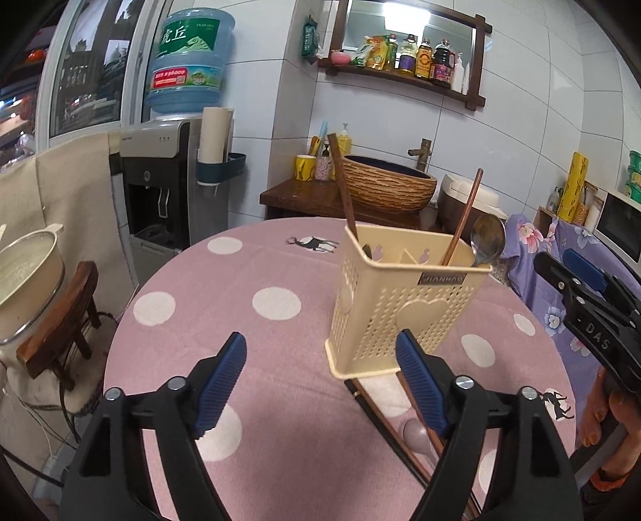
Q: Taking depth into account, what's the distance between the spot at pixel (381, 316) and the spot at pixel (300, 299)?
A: 7.1 in
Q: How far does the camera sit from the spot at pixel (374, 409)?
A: 8.7 in
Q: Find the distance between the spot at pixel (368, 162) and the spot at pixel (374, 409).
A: 38.5 in
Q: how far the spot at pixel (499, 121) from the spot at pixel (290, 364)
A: 51.5 in
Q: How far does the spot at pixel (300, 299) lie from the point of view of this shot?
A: 14.4 in
